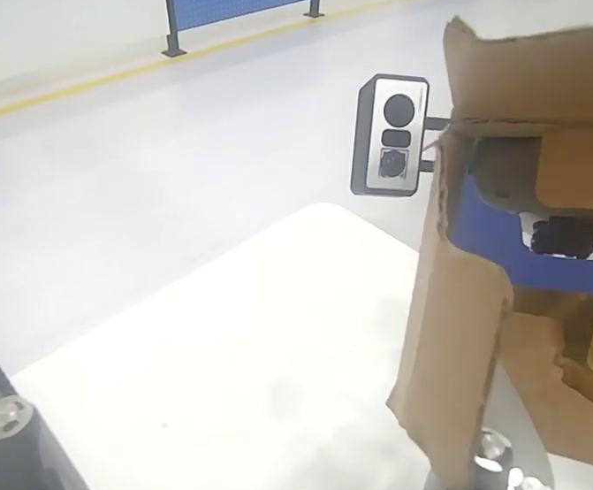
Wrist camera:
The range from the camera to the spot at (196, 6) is 3.18 m.
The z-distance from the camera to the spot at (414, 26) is 3.79 m.
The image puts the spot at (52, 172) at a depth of 2.04 m.
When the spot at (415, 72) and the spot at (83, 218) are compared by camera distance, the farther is the spot at (415, 72).
